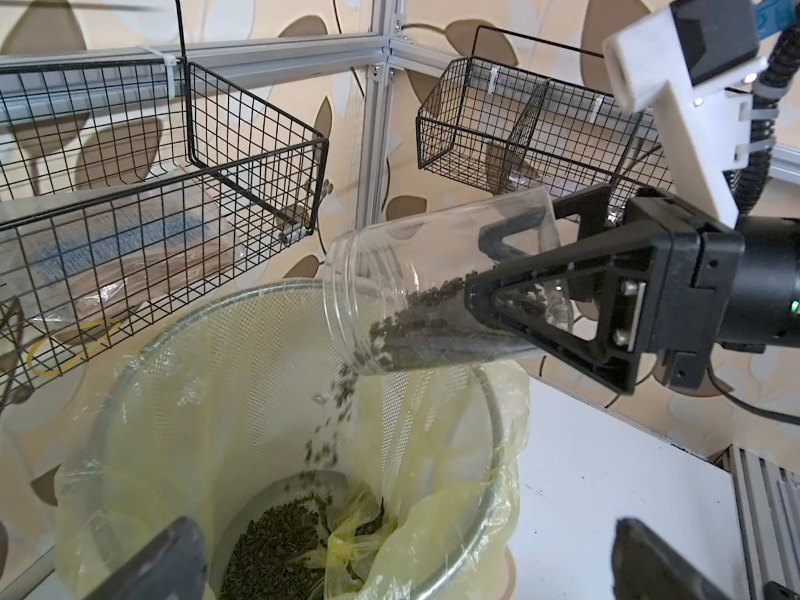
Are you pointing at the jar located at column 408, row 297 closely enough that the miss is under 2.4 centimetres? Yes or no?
Yes
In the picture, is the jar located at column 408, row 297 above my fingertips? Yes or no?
Yes
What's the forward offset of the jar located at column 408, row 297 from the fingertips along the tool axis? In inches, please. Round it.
6 inches
